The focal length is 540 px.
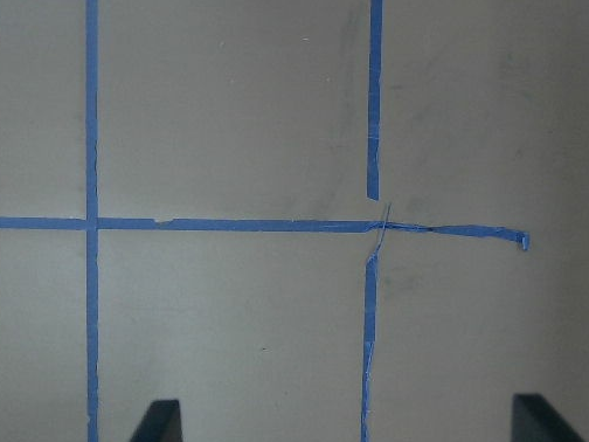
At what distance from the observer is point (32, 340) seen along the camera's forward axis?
48.6 cm

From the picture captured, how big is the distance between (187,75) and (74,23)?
106mm

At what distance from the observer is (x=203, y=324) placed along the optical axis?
48.1cm

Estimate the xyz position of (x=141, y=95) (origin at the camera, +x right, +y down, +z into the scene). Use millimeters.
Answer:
(-131, -108, 468)

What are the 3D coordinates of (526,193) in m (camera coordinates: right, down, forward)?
(0.200, -0.024, 0.465)

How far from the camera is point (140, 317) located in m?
0.482

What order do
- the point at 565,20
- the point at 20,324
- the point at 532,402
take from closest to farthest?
1. the point at 532,402
2. the point at 565,20
3. the point at 20,324

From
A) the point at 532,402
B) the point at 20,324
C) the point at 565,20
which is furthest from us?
the point at 20,324

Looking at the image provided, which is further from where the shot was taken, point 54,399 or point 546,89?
point 54,399

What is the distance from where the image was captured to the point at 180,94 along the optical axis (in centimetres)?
46.7

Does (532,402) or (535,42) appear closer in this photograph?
(532,402)

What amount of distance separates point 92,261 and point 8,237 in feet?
0.253

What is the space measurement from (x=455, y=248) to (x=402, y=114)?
125 mm

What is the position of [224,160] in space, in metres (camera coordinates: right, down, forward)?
(-0.060, -0.052, 0.470)

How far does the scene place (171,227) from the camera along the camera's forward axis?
476 mm

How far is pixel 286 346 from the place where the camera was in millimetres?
480

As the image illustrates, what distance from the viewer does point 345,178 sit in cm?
46.8

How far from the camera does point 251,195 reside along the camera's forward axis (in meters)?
0.472

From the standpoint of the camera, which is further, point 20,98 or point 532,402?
point 20,98

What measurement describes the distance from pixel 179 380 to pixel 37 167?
0.224 metres

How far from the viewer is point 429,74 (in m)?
0.460

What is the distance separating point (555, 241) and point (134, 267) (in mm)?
368

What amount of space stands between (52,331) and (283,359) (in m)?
0.207
